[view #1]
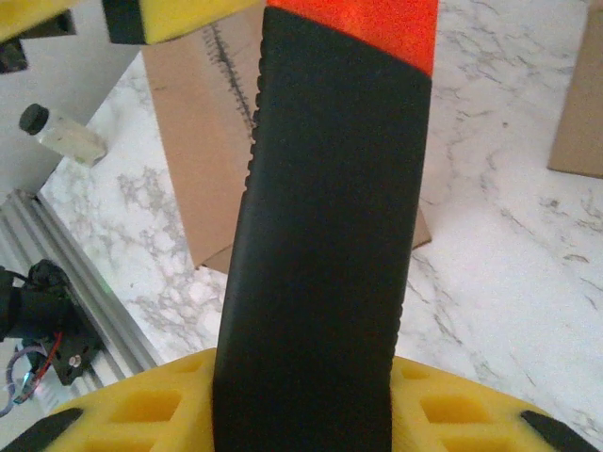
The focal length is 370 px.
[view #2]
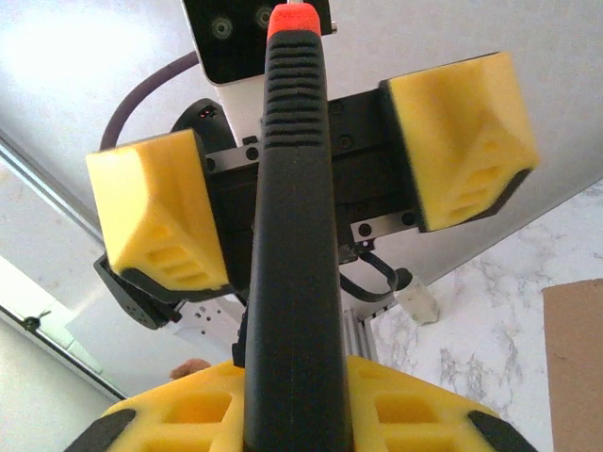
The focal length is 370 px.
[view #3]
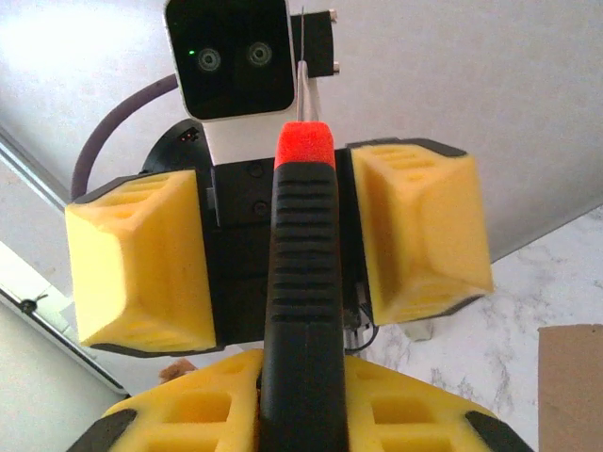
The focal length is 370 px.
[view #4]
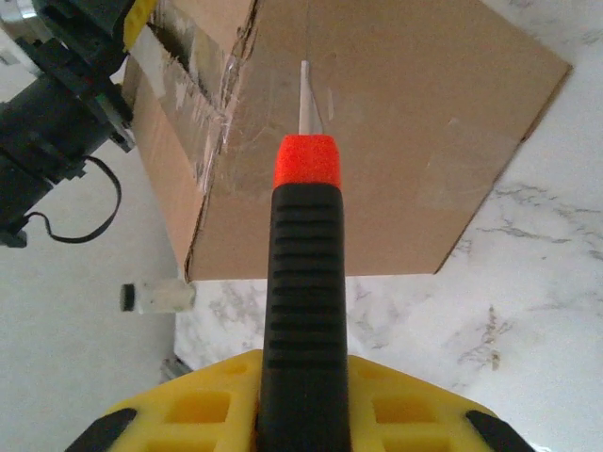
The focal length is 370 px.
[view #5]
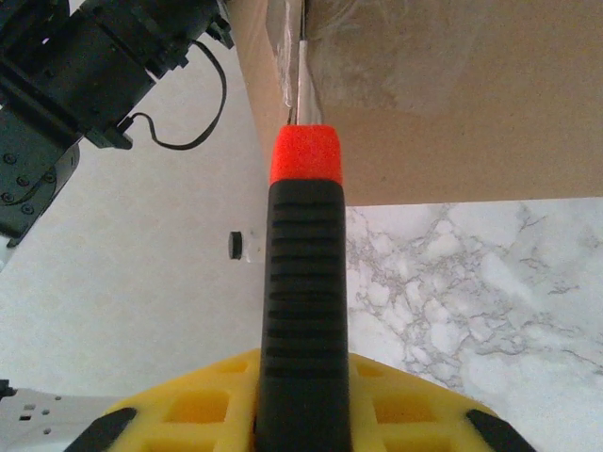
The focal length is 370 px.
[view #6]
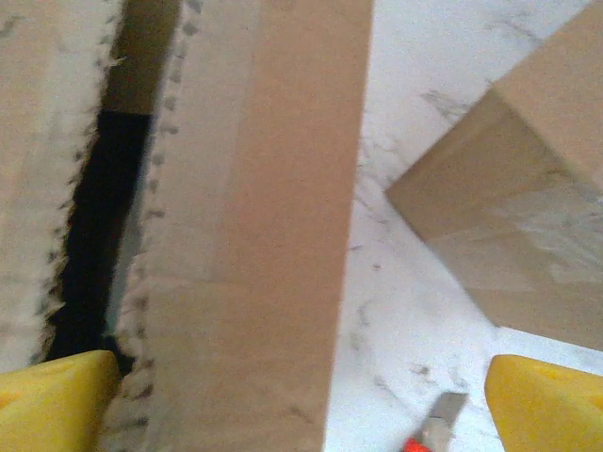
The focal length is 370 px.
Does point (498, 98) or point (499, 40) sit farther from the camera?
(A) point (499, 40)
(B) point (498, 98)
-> (A)
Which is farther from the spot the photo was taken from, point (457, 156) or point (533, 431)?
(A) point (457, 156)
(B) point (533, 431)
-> (A)
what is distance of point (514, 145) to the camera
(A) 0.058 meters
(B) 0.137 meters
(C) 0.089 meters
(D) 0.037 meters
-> (B)
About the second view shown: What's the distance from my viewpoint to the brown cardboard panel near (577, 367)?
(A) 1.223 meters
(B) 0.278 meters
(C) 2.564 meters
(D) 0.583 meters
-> (B)
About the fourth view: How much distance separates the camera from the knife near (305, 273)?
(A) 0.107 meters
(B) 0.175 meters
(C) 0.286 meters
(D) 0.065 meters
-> (D)
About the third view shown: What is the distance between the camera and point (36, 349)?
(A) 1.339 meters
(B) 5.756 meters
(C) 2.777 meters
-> (C)
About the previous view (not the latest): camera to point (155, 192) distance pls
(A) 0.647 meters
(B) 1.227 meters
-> (A)
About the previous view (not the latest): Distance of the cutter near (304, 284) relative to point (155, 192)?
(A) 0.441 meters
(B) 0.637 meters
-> (B)
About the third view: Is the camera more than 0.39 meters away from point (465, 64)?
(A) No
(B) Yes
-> (B)
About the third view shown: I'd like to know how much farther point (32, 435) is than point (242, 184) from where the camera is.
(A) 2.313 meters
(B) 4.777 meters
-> (A)
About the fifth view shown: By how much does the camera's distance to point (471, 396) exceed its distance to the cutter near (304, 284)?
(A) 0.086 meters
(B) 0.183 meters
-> (B)
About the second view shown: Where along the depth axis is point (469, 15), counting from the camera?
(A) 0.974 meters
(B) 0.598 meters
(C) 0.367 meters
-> (B)
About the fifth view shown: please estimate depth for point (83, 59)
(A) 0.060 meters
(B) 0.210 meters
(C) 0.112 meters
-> (B)
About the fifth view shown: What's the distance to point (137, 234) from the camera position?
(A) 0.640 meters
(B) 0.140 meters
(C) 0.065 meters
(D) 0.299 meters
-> (A)
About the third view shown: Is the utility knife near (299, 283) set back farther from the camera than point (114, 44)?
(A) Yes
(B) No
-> (B)
